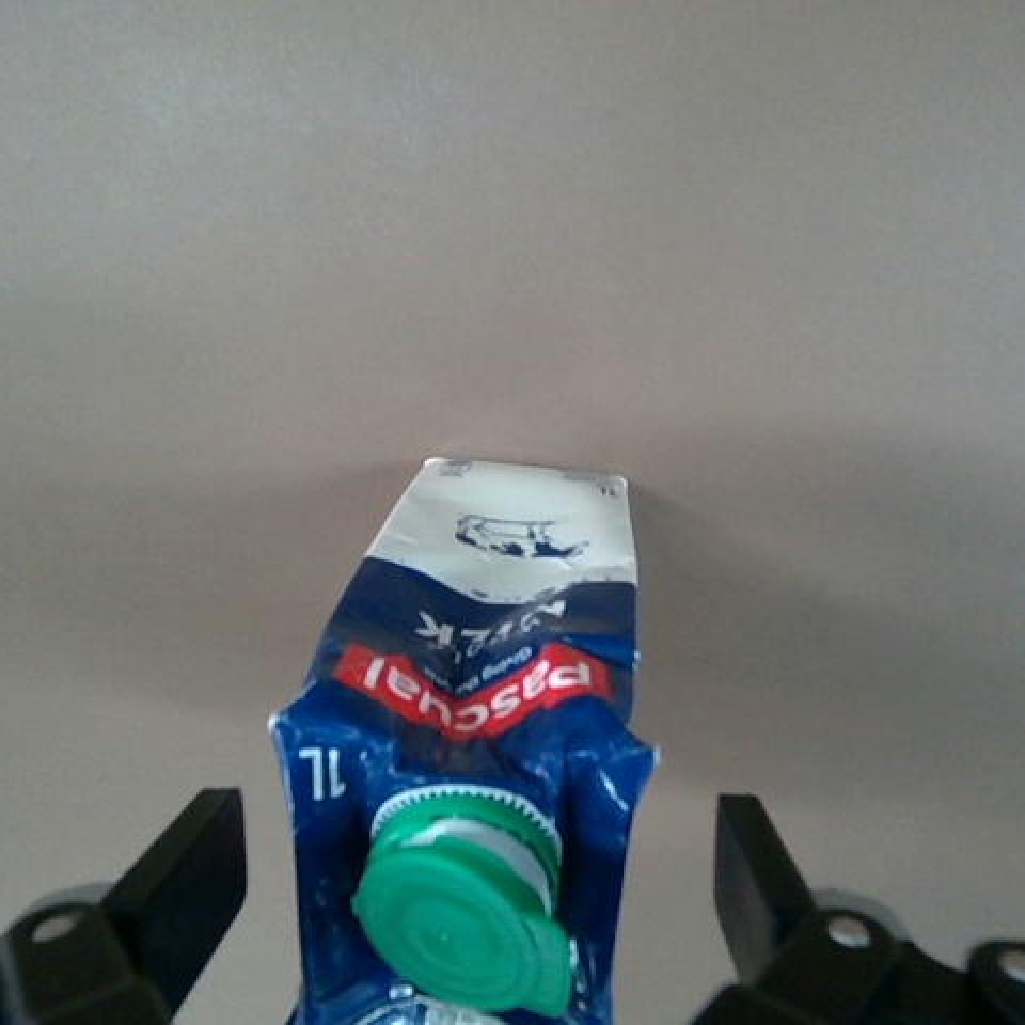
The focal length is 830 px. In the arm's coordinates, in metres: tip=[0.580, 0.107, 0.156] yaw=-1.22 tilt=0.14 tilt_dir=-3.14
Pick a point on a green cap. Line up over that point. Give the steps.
Green cap: pixel (455, 897)
Where the gripper would land: (489, 816)
Gap right in the image ~ 0.000 m
Gap up in the image ~ 0.014 m, after correcting for the viewing angle (in raw pixels, the point is below the landing spot)
Image right, in the arm's axes = (cos(yaw), sin(yaw)) = (cos(-1.22), sin(-1.22)) = (0.344, -0.939)
Image up, in the arm's axes = (-sin(yaw), cos(yaw)) = (0.939, 0.344)
Move = gap right * image right + gap up * image up = 0.000 * (0.344, -0.939) + 0.014 * (0.939, 0.344) = (0.013, 0.005) m
Goal = tip + move = (0.580, 0.107) + (0.013, 0.005) = (0.593, 0.112) m
Distance to move = sqrt(0.013**2 + 0.005**2) = 0.014 m
Already lined up (within 0.02 m)? 0.014 < 0.02, so yes
